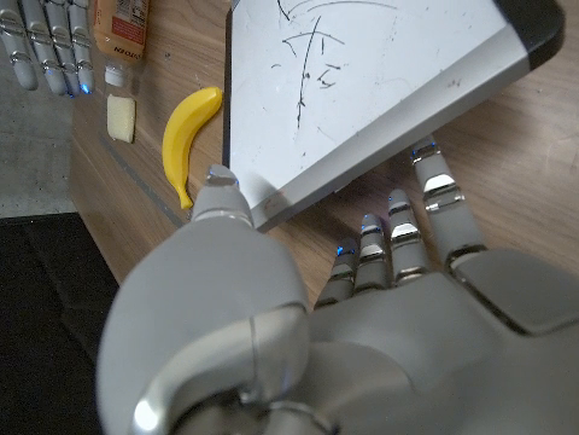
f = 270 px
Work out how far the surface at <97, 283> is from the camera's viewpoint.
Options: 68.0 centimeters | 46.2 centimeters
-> 68.0 centimeters
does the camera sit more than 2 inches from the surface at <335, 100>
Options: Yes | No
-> Yes
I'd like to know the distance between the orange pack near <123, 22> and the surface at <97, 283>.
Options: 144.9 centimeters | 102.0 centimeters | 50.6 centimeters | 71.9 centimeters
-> 50.6 centimeters
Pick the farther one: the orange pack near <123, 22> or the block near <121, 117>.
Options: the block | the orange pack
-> the block
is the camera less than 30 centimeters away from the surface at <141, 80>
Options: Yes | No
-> No
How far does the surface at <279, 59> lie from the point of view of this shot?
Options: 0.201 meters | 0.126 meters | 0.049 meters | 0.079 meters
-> 0.201 meters
